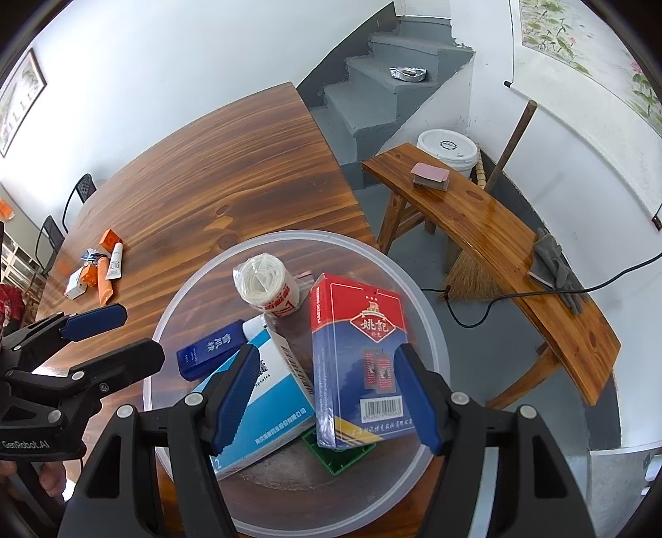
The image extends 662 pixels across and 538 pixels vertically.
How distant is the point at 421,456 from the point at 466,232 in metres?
0.589

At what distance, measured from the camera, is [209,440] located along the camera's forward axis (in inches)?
2.31

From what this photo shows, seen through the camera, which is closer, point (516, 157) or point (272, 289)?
point (272, 289)

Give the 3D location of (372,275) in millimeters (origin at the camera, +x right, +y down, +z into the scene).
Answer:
(32, -5, 174)

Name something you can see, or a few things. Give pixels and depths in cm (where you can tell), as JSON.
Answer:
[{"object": "blue bottle", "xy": [210, 349], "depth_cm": 17.3}, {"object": "clear plastic bowl", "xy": [430, 314]}, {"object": "white bucket", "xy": [446, 147], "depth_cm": 93.7}, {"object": "white roll", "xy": [265, 285], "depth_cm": 16.9}, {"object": "white box", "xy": [76, 284]}, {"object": "orange tube", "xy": [104, 284]}]

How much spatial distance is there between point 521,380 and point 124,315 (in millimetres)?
847

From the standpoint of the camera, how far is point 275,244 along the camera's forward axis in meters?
0.200

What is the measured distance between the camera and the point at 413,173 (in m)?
0.638

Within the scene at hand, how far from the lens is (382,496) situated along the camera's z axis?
9.7 centimetres

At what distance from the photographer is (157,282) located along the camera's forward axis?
260 mm

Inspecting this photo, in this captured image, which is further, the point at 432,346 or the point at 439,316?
the point at 439,316

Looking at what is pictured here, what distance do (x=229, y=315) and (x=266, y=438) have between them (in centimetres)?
12.1

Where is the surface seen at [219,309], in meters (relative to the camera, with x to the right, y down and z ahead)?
(-0.096, 0.024, 0.214)

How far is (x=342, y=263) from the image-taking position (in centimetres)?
18.9

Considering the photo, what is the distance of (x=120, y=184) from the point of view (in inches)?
21.40

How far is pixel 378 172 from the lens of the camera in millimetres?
732

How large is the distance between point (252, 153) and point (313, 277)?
0.916ft
